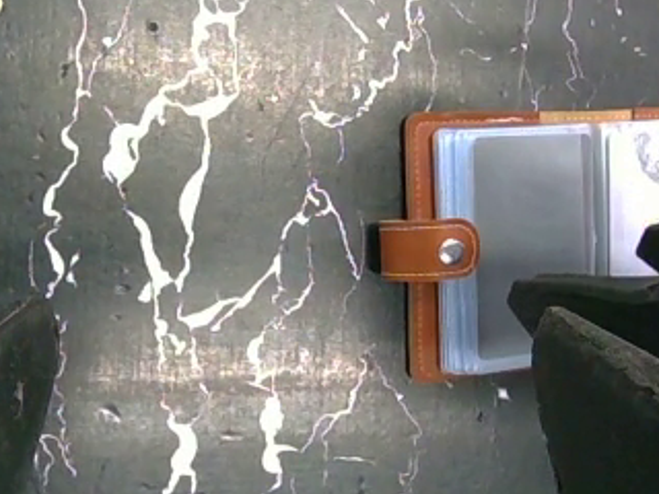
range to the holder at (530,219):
12.4 in
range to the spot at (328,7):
11.6 in
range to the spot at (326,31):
11.6 in
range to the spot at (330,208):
11.9 in
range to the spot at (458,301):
12.1 in
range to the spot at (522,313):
11.0 in
